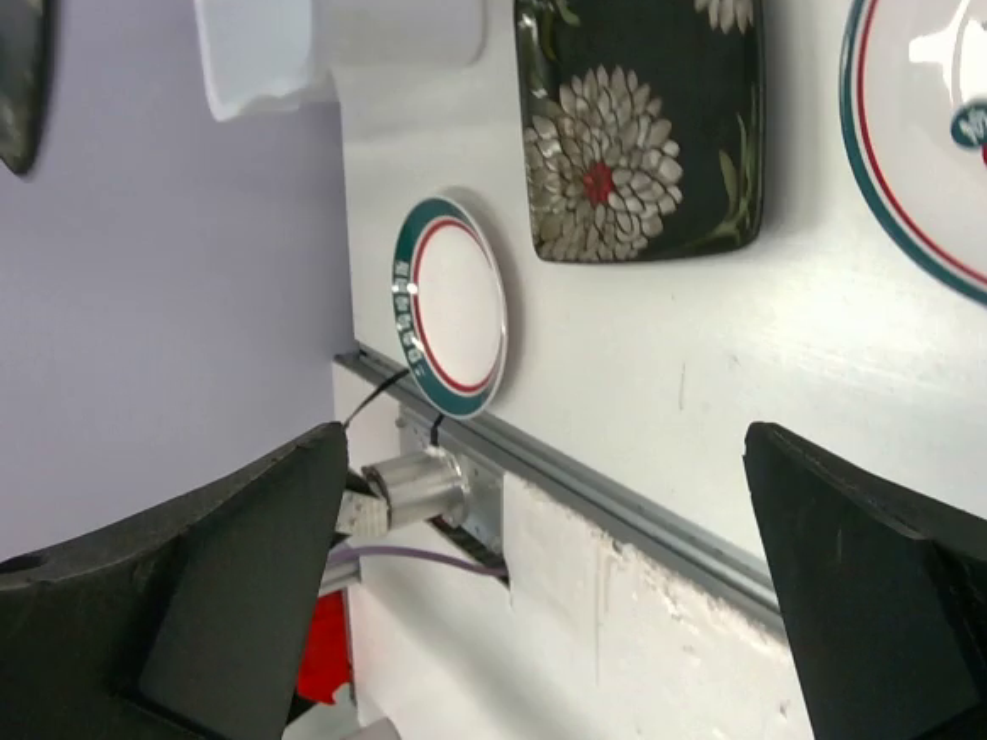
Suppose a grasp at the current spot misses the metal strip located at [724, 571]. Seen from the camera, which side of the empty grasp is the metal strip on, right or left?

right

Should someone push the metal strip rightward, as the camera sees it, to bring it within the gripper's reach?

no

